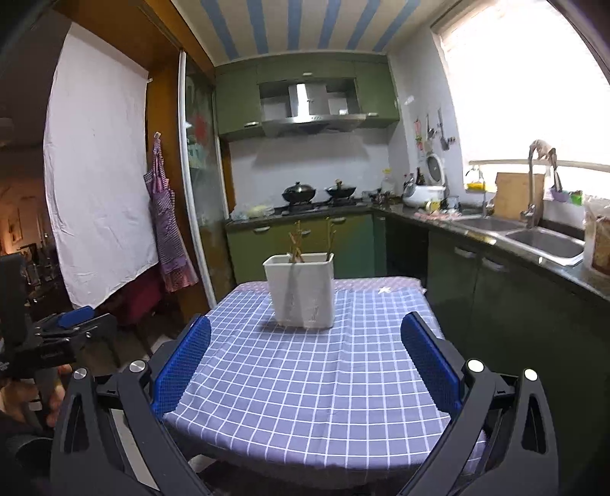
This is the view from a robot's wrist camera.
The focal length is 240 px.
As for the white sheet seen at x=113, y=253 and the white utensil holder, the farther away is the white sheet.
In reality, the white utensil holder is 140 millimeters wide.
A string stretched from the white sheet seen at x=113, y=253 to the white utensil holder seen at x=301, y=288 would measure 1055 millimeters.
